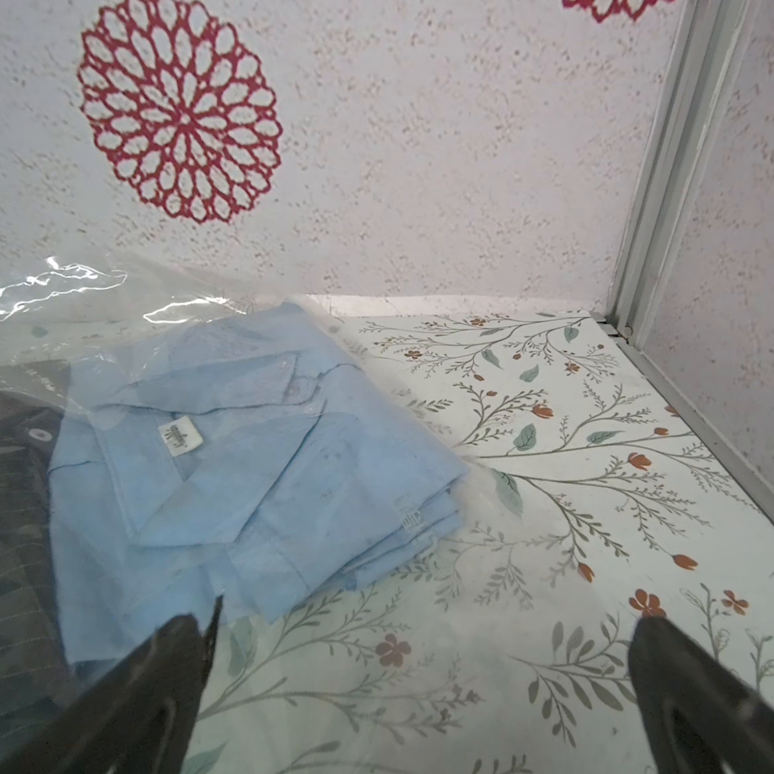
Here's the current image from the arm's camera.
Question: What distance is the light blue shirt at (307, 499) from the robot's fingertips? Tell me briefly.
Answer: About 16.1 cm.

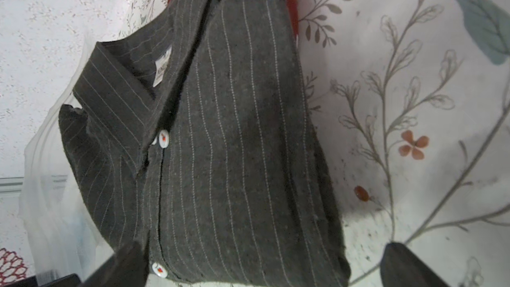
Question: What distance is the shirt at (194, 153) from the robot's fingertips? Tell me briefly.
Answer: About 7.2 cm.

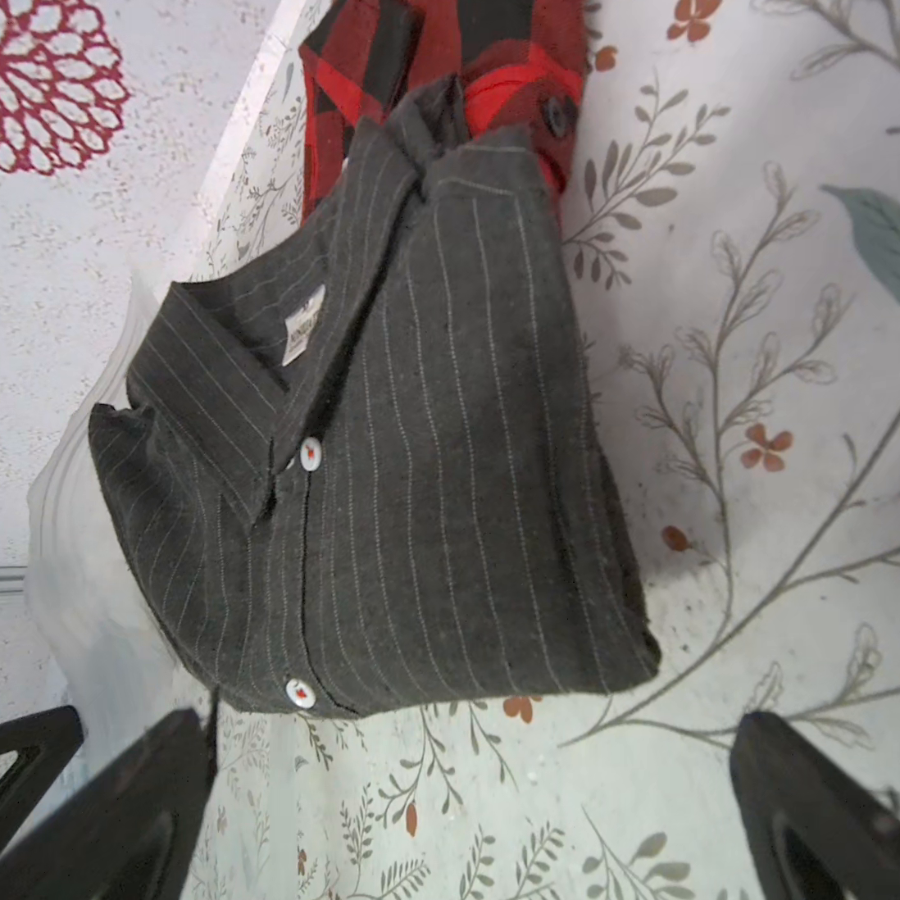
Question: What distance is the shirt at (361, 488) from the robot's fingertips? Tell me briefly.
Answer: About 9.1 cm.

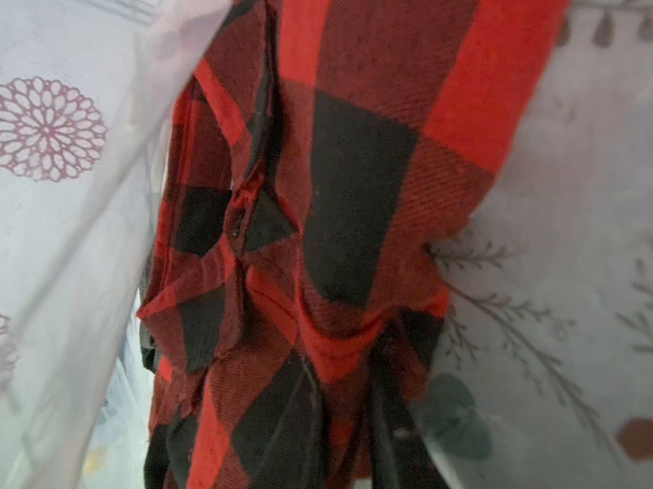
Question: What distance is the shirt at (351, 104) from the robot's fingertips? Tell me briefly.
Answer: About 7.5 cm.

